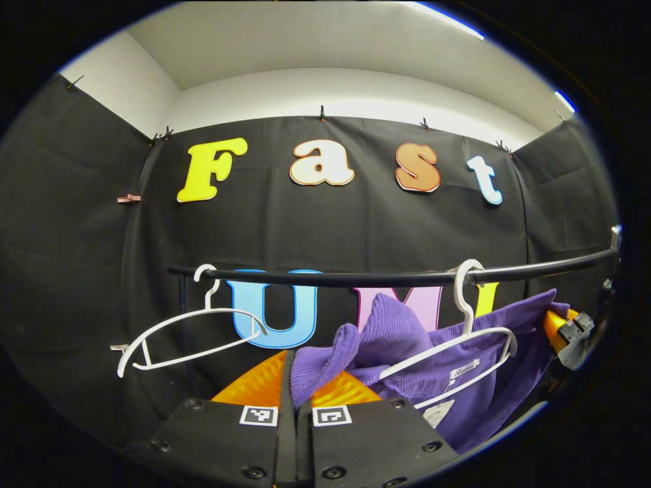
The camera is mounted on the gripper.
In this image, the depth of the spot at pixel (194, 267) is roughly 0.692 m.
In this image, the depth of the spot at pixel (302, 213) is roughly 0.744 m.
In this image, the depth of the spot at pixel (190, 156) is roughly 0.764 m.
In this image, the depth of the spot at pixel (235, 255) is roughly 0.701 m.
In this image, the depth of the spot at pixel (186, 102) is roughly 0.991 m.
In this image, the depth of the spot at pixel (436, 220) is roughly 0.747 m.
